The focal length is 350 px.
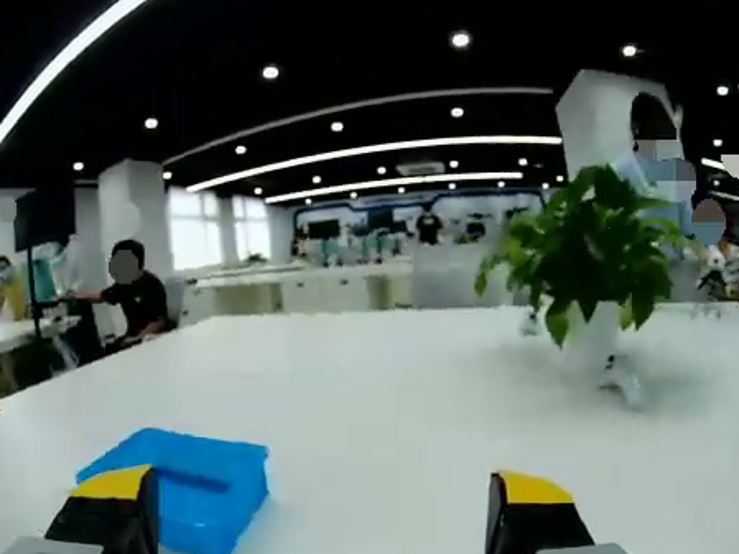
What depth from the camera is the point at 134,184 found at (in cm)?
306.6

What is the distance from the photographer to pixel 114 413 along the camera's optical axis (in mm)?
317

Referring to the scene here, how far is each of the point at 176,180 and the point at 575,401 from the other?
4.748 m

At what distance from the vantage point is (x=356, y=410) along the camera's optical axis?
1.406ft

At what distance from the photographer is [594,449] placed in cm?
33.6

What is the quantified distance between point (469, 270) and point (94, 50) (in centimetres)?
316.9

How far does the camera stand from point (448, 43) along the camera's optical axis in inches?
101.15

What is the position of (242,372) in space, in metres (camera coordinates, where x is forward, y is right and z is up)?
(0.501, -0.196, -0.148)

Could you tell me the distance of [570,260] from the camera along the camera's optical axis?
447 millimetres

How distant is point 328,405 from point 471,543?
0.882ft

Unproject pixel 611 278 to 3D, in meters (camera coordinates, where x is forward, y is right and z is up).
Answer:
(0.405, 0.344, 0.006)

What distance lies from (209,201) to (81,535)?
4.683 meters

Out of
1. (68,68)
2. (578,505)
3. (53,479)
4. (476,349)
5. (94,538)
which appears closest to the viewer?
(94,538)

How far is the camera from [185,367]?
487mm

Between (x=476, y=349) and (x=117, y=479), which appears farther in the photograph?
(x=476, y=349)

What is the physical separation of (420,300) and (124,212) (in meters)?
3.292

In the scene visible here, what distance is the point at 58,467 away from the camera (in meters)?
0.194

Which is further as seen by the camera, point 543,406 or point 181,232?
point 181,232

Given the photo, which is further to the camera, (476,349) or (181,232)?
(181,232)

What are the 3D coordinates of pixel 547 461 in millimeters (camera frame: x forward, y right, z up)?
(322, 213, -202)

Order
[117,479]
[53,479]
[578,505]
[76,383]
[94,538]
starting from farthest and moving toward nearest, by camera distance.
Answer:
1. [76,383]
2. [578,505]
3. [53,479]
4. [117,479]
5. [94,538]

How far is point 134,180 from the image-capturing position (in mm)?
3053

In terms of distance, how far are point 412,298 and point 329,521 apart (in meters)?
1.530
